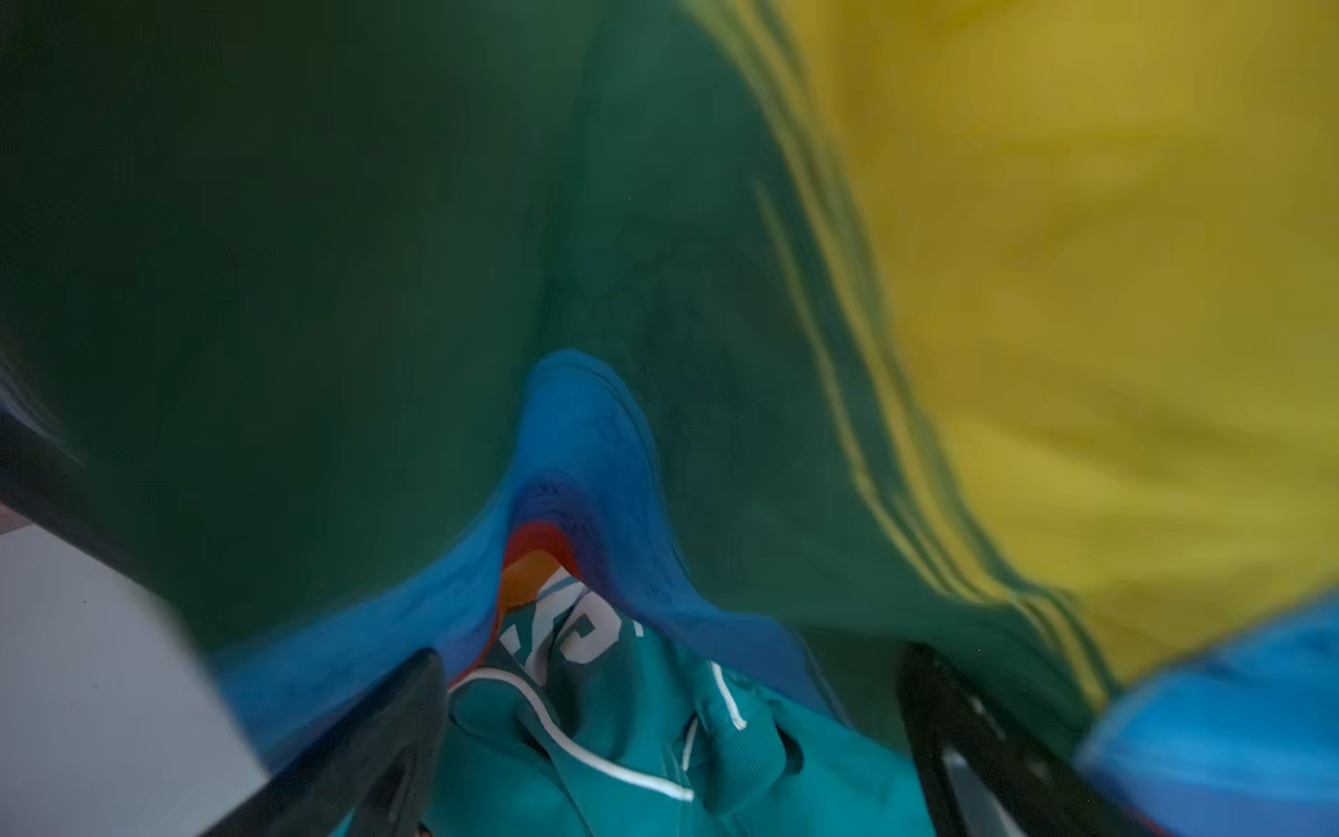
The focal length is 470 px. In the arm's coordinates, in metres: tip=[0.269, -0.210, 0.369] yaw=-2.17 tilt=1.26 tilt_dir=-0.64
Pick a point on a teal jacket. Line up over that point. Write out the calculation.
Teal jacket: at (607, 734)
Where the gripper would land: (621, 800)
Offset right in the image ≈ -0.009 m
Offset up in the image ≈ 0.023 m
Image right, in the arm's axes = (cos(yaw), sin(yaw)) = (cos(-2.17), sin(-2.17)) = (-0.564, -0.826)
Image up, in the arm's axes = (-sin(yaw), cos(yaw)) = (0.826, -0.564)
Move = offset right × image right + offset up × image up = -0.009 × (-0.564, -0.826) + 0.023 × (0.826, -0.564) = (0.024, -0.006) m
Goal = tip + move = (0.269, -0.210) + (0.024, -0.006) = (0.293, -0.216) m
Length of the move = √(0.024² + (-0.006)²) = 0.025 m
Lined up before the move (within 0.02 m)? 0.025 ≥ 0.02, so no
